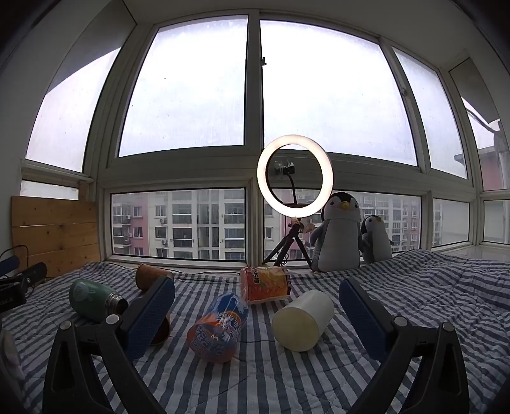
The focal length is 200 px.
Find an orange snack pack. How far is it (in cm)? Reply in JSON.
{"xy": [261, 283], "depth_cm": 38.1}
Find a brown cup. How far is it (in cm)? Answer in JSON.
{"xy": [147, 273], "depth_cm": 42.0}
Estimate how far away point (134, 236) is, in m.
0.752
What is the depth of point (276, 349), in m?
0.241
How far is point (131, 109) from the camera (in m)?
0.691
